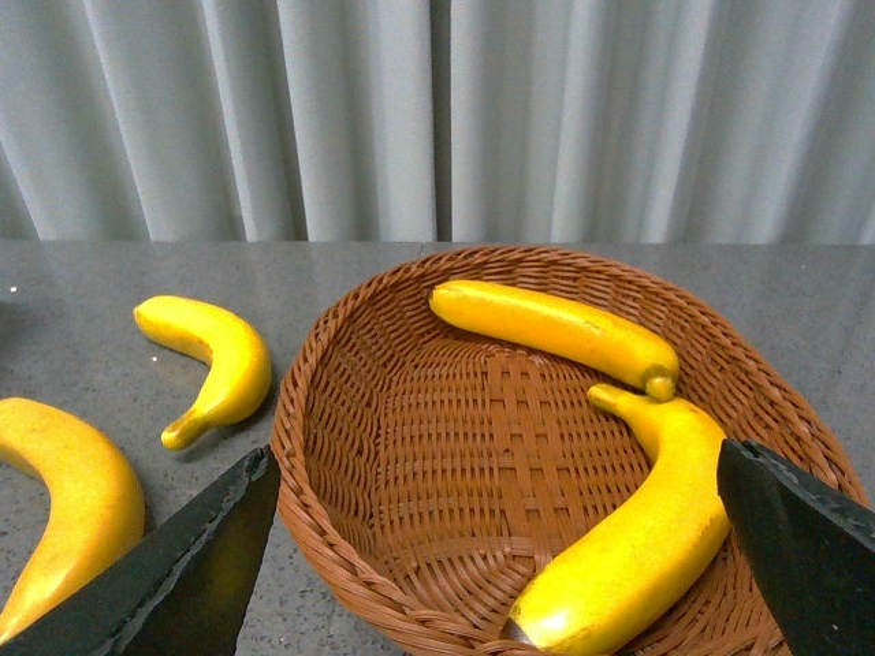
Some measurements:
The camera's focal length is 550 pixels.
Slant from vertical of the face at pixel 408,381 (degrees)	87°
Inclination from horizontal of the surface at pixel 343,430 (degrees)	56°
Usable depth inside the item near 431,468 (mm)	58 mm
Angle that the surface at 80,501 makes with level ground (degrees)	6°
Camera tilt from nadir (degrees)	60°
